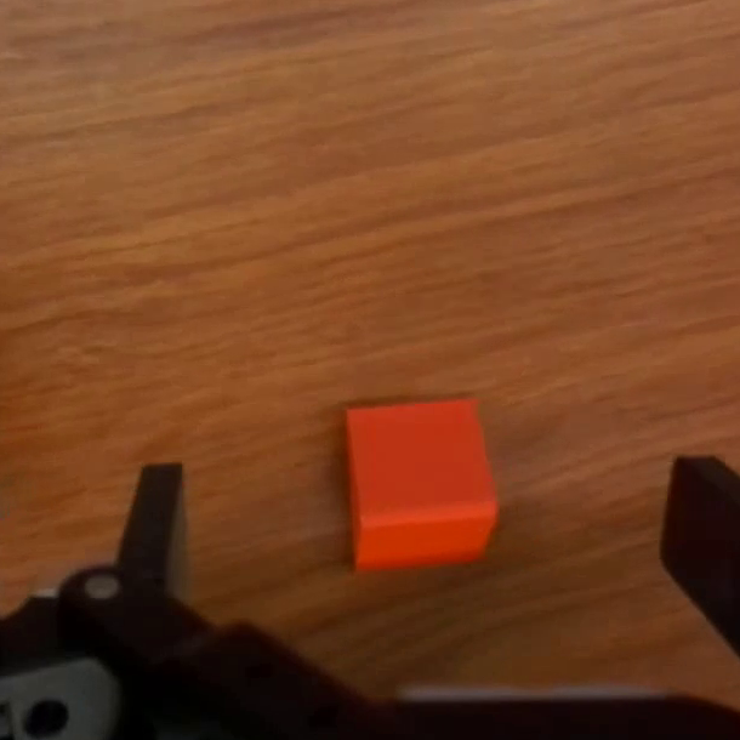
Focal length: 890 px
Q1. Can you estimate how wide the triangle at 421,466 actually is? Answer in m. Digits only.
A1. 0.031

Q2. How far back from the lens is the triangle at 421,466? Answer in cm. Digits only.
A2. 19.2

